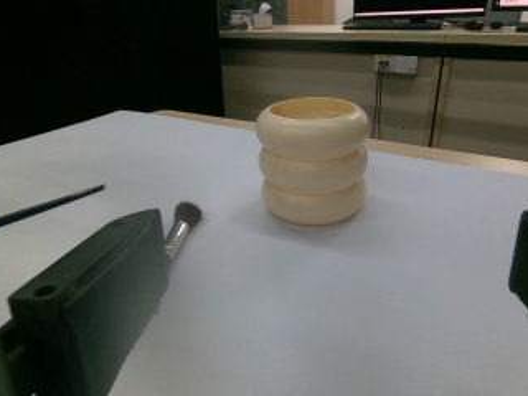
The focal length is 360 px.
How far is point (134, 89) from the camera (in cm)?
113.5
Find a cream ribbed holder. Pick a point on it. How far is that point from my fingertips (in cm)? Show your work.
Where the fingertips would meet: pixel (333, 218), depth: about 11.2 cm
Cream ribbed holder: pixel (314, 129), depth: about 28.6 cm
Forward = object depth - fingertip depth = 28.6 - 11.2 = 17.4 cm
Right of the fingertips: about -0.1 cm
Down from the fingertips: about -6.0 cm
Straight-line distance = sqrt(forward^2 + right^2 + down^2) = sqrt(17.4^2 + (-0.1)^2 + (-6.0)^2) = 18.4 cm
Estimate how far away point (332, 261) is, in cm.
28.6
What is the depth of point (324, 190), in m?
0.309
